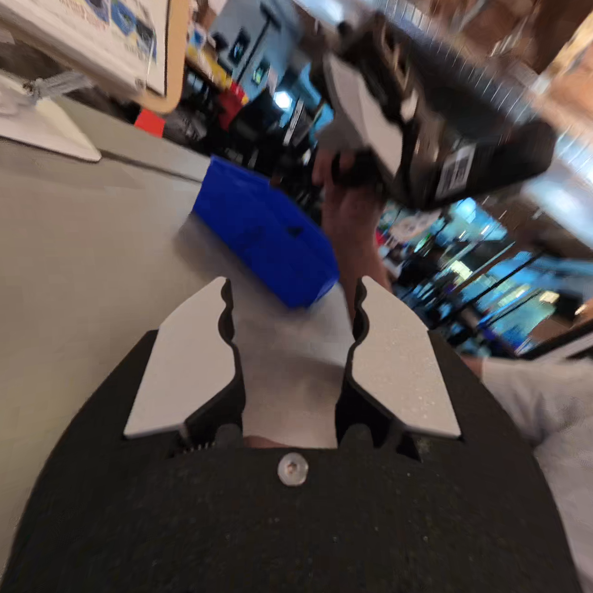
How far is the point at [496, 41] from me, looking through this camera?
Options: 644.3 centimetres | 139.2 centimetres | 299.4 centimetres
299.4 centimetres
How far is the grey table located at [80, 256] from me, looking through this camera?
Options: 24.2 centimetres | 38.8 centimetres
24.2 centimetres
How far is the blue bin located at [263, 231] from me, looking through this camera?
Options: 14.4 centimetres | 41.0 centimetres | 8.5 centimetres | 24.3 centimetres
41.0 centimetres
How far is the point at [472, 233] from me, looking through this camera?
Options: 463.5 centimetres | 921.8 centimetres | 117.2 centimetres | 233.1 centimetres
463.5 centimetres
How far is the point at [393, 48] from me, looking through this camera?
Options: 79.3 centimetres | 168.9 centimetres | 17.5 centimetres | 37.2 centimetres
17.5 centimetres
